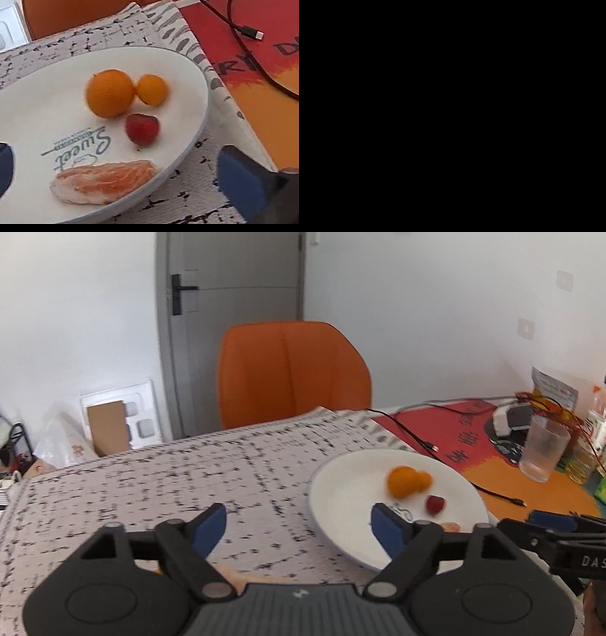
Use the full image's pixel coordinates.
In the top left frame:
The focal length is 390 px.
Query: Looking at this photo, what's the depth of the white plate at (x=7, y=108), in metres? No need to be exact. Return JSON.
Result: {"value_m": 0.34}
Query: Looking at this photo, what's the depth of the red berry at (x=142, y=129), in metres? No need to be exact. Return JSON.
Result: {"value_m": 0.26}
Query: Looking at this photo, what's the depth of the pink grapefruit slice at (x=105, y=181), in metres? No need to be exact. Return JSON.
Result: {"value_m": 0.23}
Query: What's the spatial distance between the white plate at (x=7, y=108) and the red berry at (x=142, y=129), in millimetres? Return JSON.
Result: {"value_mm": 140}
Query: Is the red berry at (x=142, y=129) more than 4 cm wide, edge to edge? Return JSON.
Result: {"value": false}
